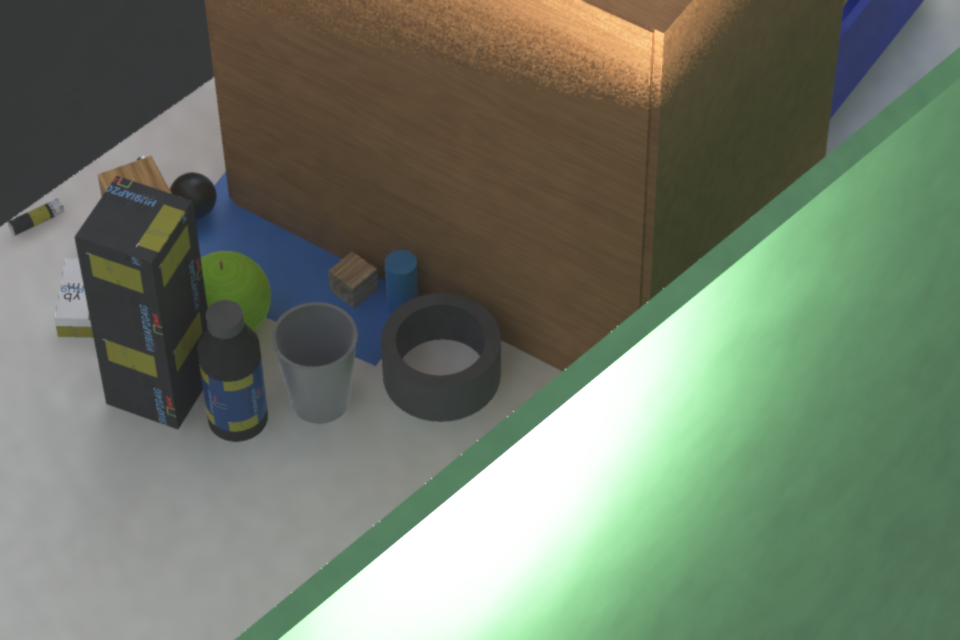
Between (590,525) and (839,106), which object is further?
(839,106)

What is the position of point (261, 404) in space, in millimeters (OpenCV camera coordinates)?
(-183, 71, 2408)

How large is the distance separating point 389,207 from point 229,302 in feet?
0.605

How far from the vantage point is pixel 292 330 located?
2413 millimetres

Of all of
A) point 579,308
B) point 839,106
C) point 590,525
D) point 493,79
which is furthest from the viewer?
point 839,106

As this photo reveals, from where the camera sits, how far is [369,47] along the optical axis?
2.303 metres

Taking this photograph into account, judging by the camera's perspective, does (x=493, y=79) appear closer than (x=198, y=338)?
Yes

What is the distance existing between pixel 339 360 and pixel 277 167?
0.739ft

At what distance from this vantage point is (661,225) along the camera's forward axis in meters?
2.269

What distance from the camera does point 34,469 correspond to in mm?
2411

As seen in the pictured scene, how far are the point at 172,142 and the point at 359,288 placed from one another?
0.264 m

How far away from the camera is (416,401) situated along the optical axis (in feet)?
7.944

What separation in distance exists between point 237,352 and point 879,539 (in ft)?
2.043

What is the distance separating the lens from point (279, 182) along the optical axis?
8.271ft

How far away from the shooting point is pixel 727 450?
7.177 ft

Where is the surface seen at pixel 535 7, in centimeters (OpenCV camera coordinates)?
(4.1, -23.3, 214.5)

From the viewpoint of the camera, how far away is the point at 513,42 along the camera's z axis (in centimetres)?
219.0

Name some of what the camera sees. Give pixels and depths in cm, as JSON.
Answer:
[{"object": "bottle", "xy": [232, 374], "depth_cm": 235.4}, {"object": "box", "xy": [145, 299], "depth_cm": 230.4}]
